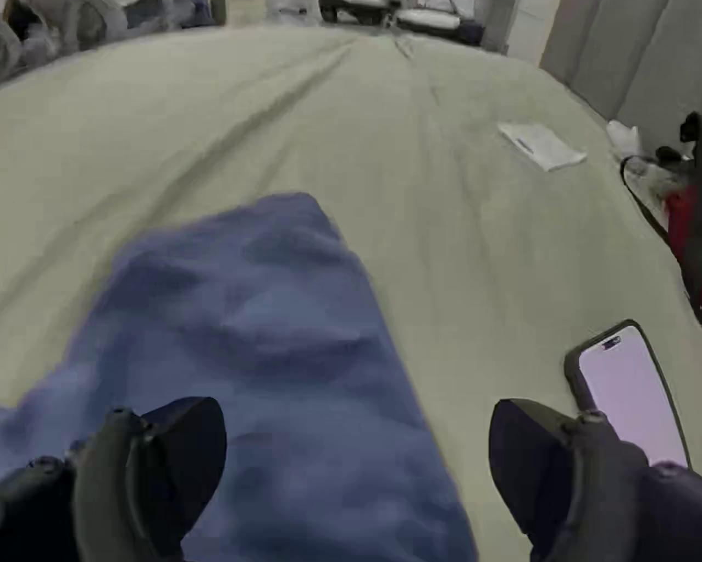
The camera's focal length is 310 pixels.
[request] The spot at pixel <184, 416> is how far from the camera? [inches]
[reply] 3.3
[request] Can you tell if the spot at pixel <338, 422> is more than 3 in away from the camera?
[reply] yes
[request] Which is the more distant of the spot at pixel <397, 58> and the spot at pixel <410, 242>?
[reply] spot at pixel <397, 58>
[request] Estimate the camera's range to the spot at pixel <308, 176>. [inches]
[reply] 8.6
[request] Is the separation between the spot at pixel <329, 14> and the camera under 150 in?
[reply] yes
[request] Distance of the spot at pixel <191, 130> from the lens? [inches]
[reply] 9.7
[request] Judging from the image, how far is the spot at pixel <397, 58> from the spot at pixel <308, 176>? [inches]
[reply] 14.4
